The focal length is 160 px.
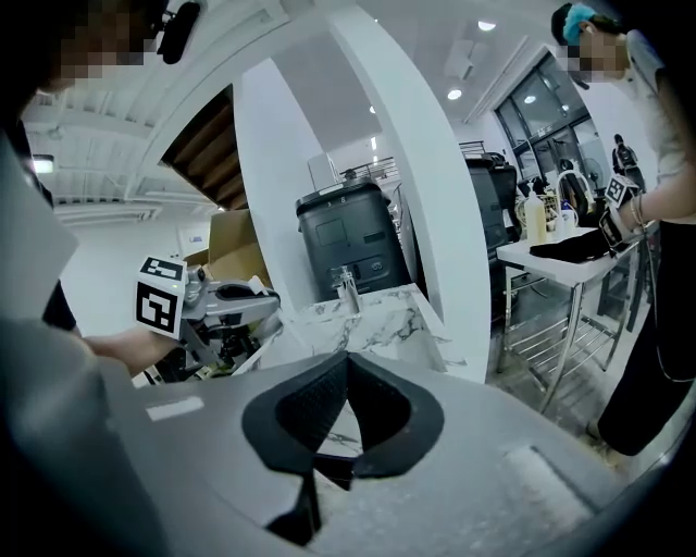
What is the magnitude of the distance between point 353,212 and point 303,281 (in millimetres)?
594

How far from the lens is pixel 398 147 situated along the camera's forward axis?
0.511 metres

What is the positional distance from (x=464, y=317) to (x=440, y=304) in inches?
4.65

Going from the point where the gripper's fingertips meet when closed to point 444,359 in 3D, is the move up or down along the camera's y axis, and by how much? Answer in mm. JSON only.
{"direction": "down", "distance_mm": 70}

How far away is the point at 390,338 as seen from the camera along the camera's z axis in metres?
0.524

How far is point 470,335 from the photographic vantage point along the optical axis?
56.4cm

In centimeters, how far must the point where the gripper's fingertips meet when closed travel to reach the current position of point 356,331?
46.0

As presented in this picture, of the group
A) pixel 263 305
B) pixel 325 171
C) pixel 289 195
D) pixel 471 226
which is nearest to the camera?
pixel 263 305

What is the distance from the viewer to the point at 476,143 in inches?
147.61

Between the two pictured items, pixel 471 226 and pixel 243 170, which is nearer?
pixel 471 226

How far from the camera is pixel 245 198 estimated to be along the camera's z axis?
80.34 inches

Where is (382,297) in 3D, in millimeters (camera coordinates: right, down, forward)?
(124, 82, 587)

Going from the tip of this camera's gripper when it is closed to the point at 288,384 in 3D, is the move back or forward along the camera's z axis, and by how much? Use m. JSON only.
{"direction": "back", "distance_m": 0.041}

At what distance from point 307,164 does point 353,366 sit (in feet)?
7.341

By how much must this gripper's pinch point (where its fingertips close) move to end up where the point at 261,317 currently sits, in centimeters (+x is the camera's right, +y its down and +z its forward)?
(-11.4, 0.6, 10.4)

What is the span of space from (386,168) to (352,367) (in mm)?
6062

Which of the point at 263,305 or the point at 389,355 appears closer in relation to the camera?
the point at 263,305

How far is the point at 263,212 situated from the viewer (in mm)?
857

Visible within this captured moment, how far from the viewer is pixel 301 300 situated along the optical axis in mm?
1056

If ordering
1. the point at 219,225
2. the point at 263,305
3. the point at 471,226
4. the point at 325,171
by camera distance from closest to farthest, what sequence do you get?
the point at 263,305 → the point at 471,226 → the point at 219,225 → the point at 325,171

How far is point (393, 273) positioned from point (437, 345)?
67.3 cm

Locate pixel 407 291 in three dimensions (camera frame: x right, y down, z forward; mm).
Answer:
(204, 56, 549)

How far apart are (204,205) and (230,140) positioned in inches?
84.77

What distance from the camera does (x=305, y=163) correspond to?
1686mm

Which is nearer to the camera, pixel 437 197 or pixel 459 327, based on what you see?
pixel 437 197

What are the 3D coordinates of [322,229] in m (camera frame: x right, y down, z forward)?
(-0.144, -0.255, 0.885)

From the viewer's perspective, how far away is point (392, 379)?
7.1 cm
